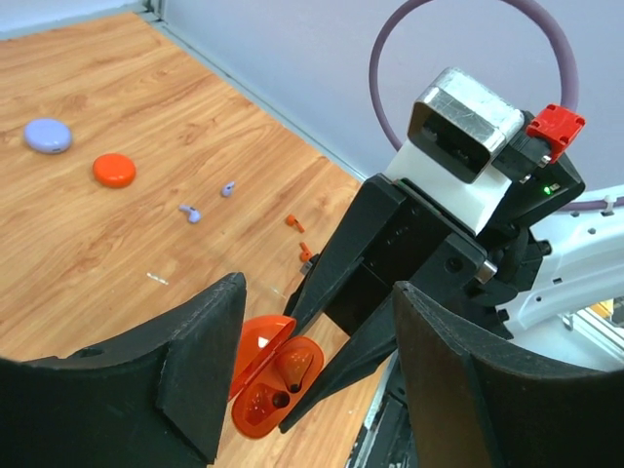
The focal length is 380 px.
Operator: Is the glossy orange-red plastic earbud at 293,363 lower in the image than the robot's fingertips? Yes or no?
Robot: Yes.
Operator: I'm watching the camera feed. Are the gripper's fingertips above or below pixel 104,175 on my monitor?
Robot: Below.
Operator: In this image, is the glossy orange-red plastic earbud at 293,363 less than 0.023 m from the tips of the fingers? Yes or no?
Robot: No.
